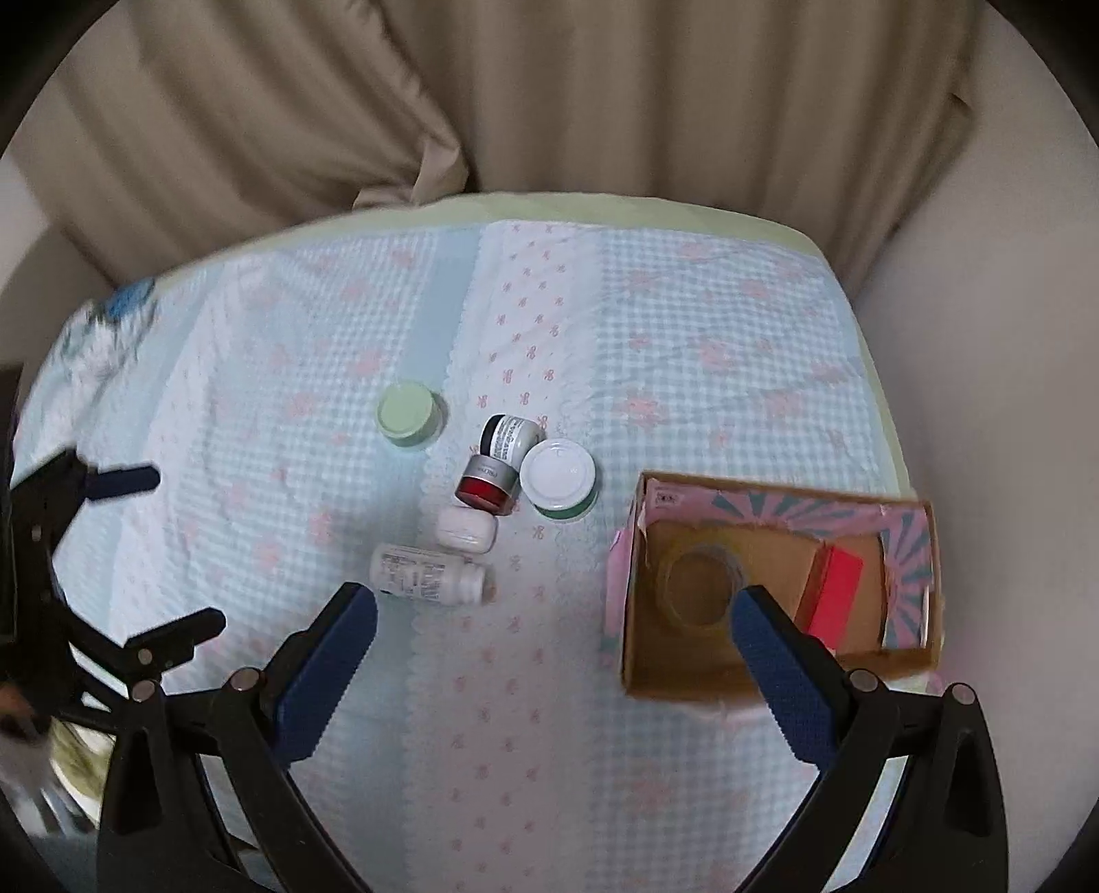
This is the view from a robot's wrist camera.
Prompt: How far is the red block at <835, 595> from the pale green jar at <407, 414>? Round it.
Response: Just about 45 centimeters.

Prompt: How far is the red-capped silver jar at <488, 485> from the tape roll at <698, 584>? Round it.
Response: Just about 21 centimeters.

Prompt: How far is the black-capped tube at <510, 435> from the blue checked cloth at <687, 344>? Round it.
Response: Just about 24 centimeters.

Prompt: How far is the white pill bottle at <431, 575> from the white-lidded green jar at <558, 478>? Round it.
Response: Just about 14 centimeters.

